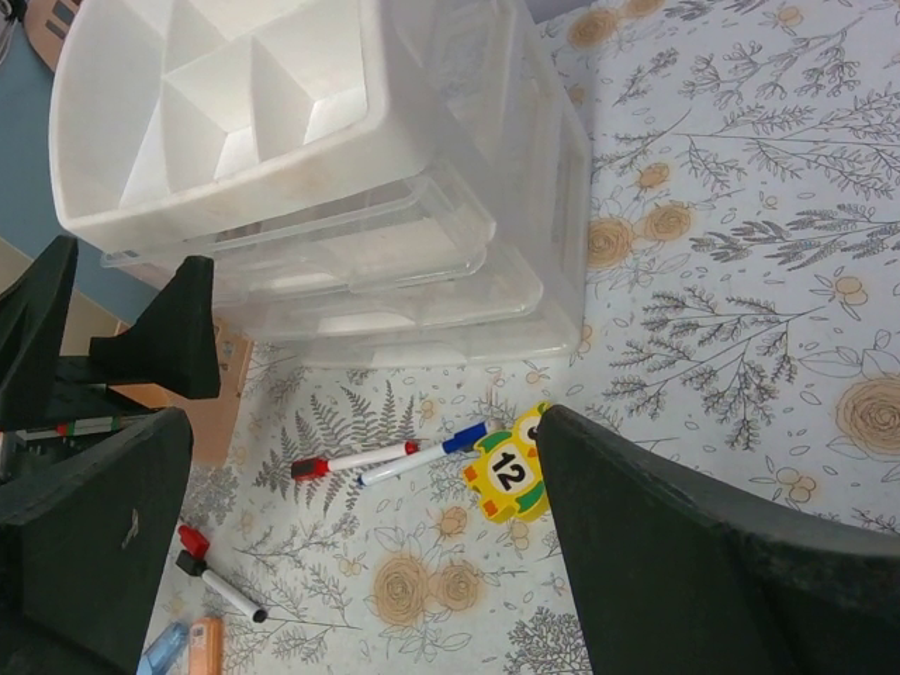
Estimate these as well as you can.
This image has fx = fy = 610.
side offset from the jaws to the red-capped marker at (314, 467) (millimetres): 39 left
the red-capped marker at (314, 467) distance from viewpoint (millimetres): 458
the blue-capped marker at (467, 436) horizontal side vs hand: right
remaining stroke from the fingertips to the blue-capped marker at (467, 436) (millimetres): 126
